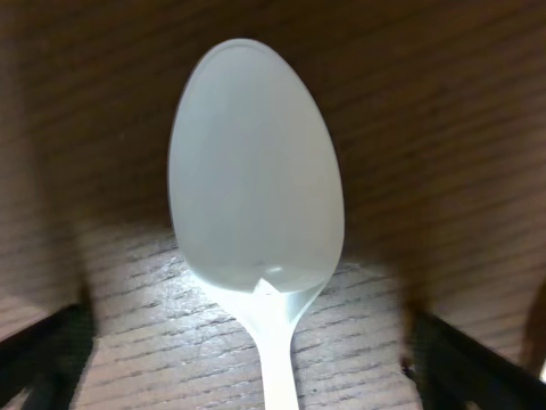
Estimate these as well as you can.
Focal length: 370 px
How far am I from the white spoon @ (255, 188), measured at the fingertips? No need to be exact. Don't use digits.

four centimetres

